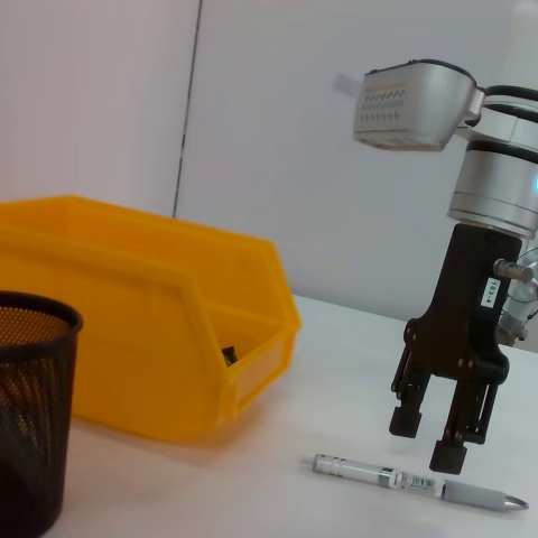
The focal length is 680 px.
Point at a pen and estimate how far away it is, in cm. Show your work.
Location: (417, 483)
Edges: (303, 459), (527, 508)
Apparent size = √((527 - 303)² + (508 - 459)²) = 229 px
Physical size ≈ 14.6 cm
Depth = focal length × physical size / apparent size = 680 × 14.6 / 229 = 43.4 cm
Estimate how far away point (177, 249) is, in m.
0.530
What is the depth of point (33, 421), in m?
0.317
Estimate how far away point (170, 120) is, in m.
0.845
